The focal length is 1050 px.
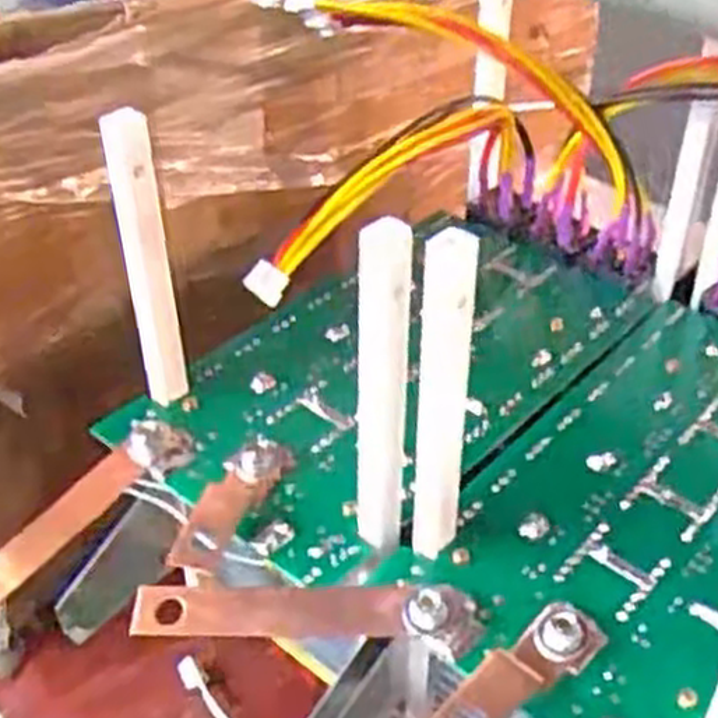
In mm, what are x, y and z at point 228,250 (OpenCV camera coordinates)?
(-71, -59, 571)

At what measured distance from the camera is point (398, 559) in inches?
14.81

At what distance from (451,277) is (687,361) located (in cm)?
19.7

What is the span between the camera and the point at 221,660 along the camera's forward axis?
0.54 metres

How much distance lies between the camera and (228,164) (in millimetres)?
530

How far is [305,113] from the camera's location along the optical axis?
0.55m

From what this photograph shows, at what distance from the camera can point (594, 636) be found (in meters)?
0.35

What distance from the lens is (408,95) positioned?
0.59 meters

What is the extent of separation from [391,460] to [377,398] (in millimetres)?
28

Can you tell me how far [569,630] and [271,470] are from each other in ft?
0.43

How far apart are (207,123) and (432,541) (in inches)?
9.45

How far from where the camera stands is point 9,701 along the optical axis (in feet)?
1.71

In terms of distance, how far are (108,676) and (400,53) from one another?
36.0cm

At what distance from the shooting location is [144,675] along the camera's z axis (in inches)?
20.82

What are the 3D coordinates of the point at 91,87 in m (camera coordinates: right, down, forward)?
(-0.111, -0.113, 0.443)

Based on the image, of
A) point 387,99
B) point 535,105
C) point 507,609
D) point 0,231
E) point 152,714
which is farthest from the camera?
point 535,105

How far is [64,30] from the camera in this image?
0.44 m

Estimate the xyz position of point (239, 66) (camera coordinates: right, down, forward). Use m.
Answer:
(-0.056, -0.138, 0.497)

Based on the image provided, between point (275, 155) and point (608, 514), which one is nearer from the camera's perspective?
point (608, 514)

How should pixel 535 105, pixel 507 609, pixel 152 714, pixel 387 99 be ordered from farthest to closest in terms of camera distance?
pixel 535 105
pixel 387 99
pixel 152 714
pixel 507 609

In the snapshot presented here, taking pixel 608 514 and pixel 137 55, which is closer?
pixel 608 514

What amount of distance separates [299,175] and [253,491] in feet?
0.73
